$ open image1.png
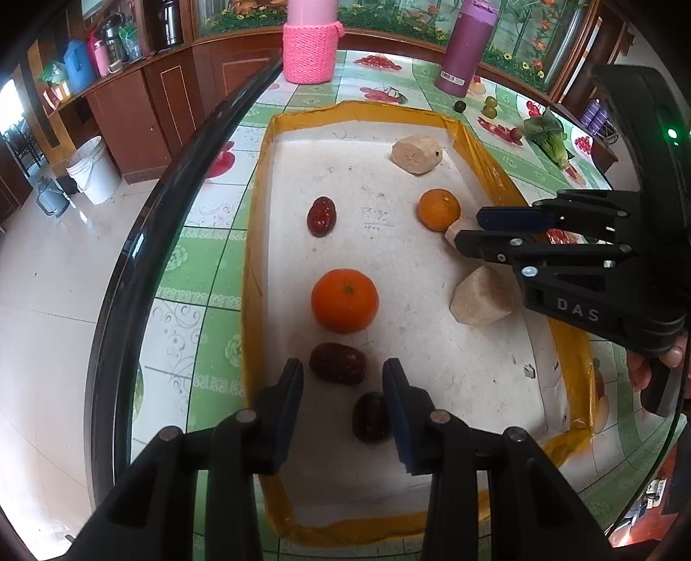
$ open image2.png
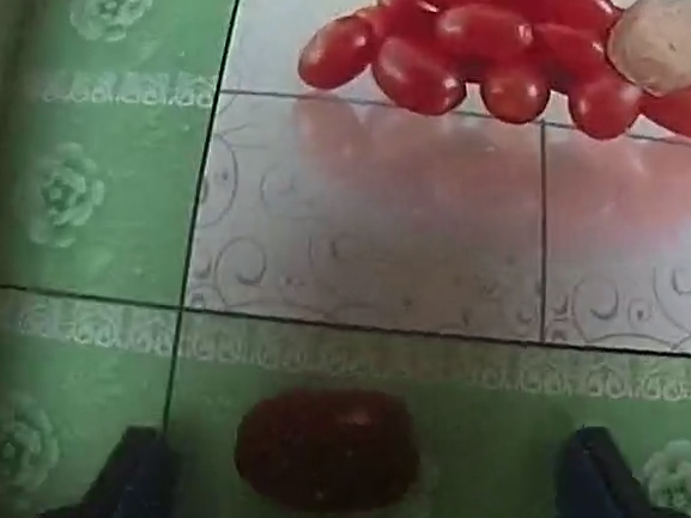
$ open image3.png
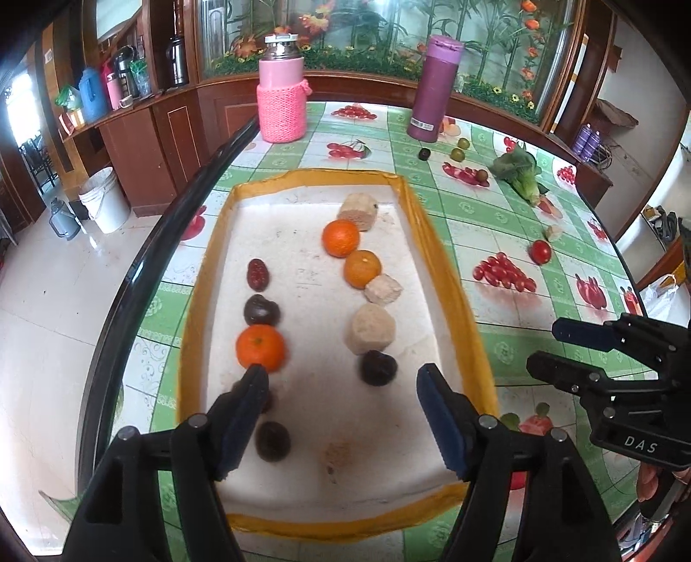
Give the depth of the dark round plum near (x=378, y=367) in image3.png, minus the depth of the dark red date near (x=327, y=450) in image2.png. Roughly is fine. 6 centimeters
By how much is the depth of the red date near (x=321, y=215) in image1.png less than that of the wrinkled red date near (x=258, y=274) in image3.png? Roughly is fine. 4 centimeters
